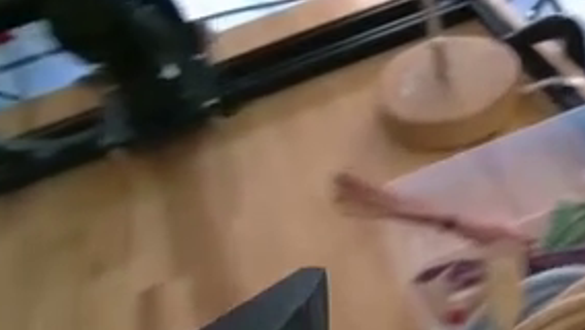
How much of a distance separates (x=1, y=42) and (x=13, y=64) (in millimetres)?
61

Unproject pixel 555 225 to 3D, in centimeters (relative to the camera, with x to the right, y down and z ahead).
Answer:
(19.9, 4.6, 48.0)

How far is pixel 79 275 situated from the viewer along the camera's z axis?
0.638 metres

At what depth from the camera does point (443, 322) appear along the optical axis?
45.7cm

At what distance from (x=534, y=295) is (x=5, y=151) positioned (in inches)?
23.85

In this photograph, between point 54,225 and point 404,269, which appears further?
point 54,225

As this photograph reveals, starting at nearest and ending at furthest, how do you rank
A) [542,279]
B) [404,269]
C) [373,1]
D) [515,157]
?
[542,279] → [404,269] → [515,157] → [373,1]

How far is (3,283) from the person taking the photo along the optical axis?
66.6 cm

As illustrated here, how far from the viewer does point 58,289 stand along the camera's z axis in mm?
633

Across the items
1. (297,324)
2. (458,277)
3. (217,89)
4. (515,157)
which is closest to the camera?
(297,324)

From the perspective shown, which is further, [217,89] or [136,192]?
[217,89]

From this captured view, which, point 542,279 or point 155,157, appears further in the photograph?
point 155,157

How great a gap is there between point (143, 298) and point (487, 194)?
0.298 meters

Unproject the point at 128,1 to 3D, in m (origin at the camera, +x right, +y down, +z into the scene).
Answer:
(-0.152, -0.158, 0.696)

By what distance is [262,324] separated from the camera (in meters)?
0.085

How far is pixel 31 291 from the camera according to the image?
2.107 feet

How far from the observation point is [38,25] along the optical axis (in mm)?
1085

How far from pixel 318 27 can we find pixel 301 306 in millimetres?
749

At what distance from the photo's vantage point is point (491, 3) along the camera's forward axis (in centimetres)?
73.2

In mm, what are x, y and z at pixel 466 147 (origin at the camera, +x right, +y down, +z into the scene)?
(158, -16, 592)

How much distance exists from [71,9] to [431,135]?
0.354m

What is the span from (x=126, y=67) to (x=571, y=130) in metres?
0.451

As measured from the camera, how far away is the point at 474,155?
1.847 ft
